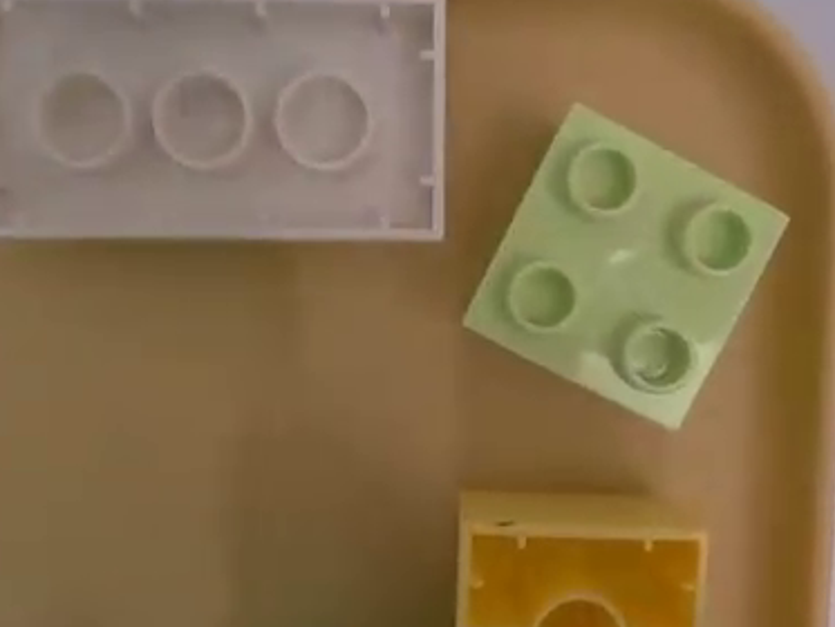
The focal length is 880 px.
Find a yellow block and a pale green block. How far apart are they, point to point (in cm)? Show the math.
Yellow block: pixel (578, 585), depth ≈ 11.5 cm
Pale green block: pixel (627, 265), depth ≈ 11.4 cm
Difference across the image ≈ 4.2 cm
Depth difference = 11.5 − 11.4 = 0.1 cm
Straight-line distance = √(difference across the image² + depth difference²) = √(4.2² + 0.1²) = 4.2 cm
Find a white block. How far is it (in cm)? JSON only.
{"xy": [186, 115], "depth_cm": 11.7}
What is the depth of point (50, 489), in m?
0.133
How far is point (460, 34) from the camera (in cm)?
12.4
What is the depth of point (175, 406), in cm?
13.1
